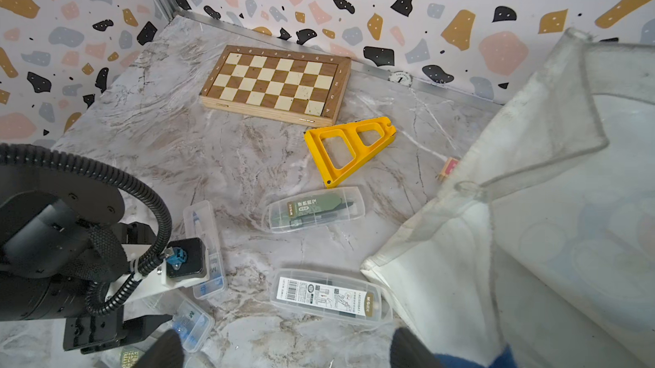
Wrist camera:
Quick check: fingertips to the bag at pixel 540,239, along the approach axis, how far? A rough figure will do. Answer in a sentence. For the fingertips to be even with the bag at pixel 540,239, the arm must advance 0.17 metres.
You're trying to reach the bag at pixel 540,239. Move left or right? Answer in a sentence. In the photo, the bag at pixel 540,239 is found to the right of the gripper.
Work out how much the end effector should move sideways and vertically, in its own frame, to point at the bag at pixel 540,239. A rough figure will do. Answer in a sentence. The in-plane displacement from the gripper axis to the bag at pixel 540,239 amounts to 0.26 metres right and 0.09 metres down.
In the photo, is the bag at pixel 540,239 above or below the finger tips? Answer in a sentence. In the photo, the bag at pixel 540,239 is above the finger tips.
